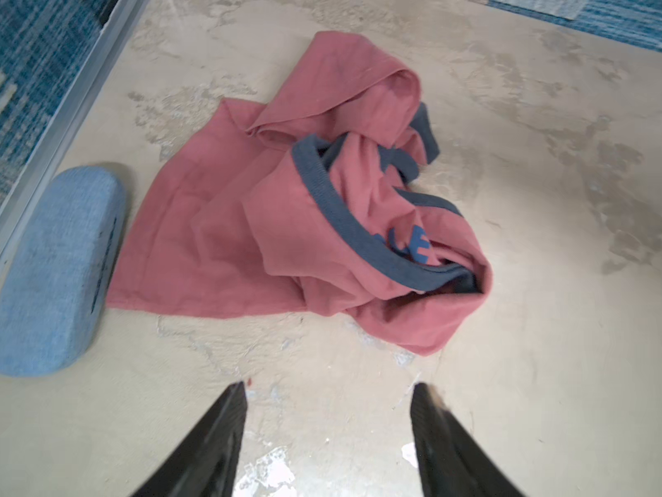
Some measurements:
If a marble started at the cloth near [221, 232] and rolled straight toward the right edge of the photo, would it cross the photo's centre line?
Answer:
Yes.
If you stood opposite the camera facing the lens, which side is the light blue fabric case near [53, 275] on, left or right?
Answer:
Right.
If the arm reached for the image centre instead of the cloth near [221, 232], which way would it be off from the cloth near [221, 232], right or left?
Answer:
Right.
